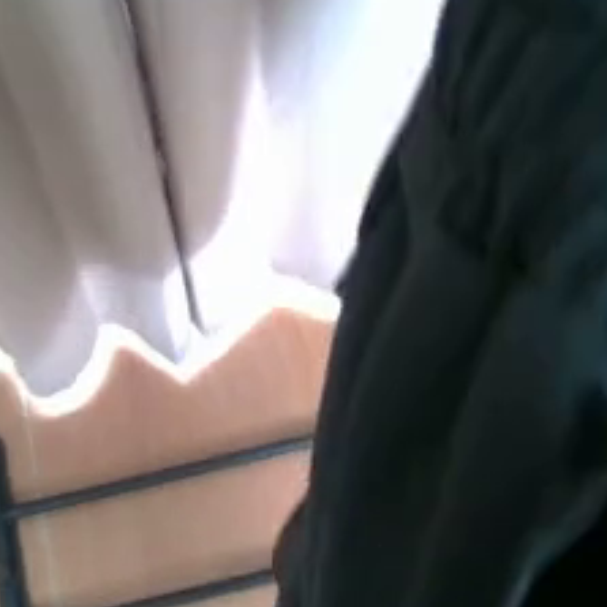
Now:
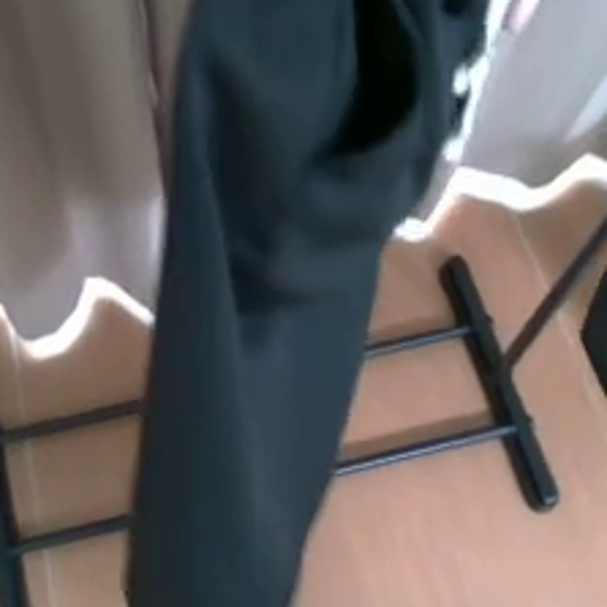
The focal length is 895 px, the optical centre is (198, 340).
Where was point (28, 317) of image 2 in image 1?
[37, 374]
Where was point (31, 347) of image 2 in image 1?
[44, 405]
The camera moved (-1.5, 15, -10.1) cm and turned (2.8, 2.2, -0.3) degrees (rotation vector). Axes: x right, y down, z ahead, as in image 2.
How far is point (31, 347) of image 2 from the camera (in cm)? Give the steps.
Match in image 1: (44, 405)
Lens distortion: small
Without the rotation = (44, 405) rotated by (-2.8, -2.2, 0.3) degrees = (7, 449)
Shift in y = 449 − 347 = 102 px
Pixels from centre = 449 − 340 = 109 px
Depth = (focal length × move down − pixels from centre × move ahead) / shift = (895 × 15 − 109 × (-10.1)) / 102 = (13425 − (-1100.9)) / 102 = 14525.9 / 102 = 142.4 cm
